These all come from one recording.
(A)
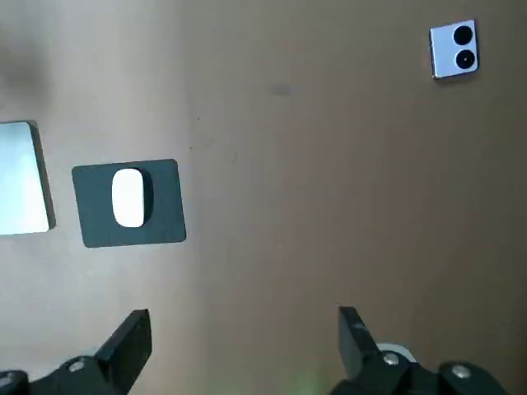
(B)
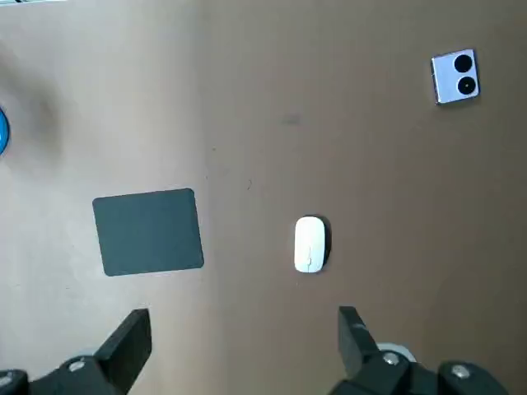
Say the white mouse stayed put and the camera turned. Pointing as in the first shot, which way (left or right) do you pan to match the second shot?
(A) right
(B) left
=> (B)
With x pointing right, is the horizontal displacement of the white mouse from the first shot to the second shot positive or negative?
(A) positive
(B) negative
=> (A)
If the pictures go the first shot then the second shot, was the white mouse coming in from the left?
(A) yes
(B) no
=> (A)
